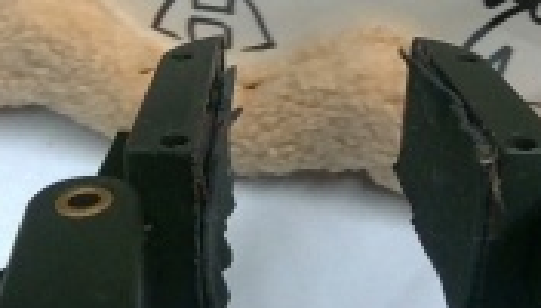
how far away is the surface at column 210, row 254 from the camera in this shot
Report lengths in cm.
About 8.5 cm.
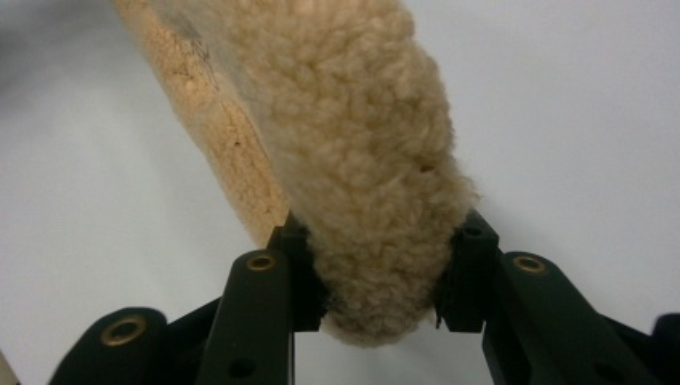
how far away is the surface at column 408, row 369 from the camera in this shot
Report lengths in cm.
About 15.5 cm.
